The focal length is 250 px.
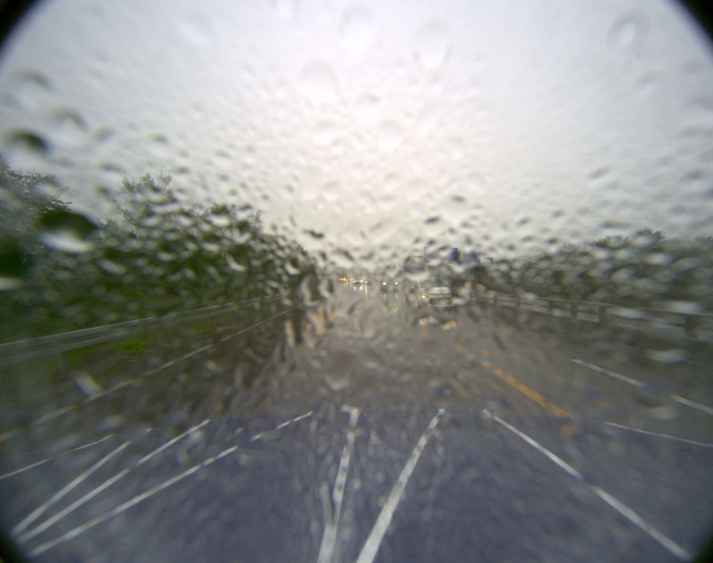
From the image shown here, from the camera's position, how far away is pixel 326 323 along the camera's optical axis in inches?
376

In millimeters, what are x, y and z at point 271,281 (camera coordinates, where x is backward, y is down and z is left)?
(-24363, -275, 8445)

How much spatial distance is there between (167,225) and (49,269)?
4.68 metres

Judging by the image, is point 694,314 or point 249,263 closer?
point 694,314

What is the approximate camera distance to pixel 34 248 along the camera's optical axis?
7174mm

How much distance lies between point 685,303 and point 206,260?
2292 cm

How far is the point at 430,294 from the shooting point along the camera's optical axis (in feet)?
40.8

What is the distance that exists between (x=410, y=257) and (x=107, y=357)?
65953 mm

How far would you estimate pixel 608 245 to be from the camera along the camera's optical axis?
130 feet

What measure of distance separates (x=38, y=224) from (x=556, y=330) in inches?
633

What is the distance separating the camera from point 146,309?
9.08 metres

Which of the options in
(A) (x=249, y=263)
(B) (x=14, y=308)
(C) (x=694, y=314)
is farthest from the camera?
(A) (x=249, y=263)

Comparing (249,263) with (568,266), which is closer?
(249,263)

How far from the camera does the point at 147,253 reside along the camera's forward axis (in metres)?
10.2

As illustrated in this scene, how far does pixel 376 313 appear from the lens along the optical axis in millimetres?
11859

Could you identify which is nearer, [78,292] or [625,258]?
[78,292]

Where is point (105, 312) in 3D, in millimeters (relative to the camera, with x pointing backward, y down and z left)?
(-8237, 927, 8317)

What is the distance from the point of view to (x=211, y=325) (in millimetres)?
8597

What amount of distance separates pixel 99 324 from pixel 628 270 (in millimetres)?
53348

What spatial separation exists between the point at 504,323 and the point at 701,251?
38780mm

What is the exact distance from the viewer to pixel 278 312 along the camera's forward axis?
13.7 m

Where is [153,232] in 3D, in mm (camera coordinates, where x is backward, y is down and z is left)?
(-10705, -2222, 8753)

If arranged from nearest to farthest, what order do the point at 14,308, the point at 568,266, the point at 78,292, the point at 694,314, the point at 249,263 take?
the point at 14,308 → the point at 78,292 → the point at 694,314 → the point at 249,263 → the point at 568,266
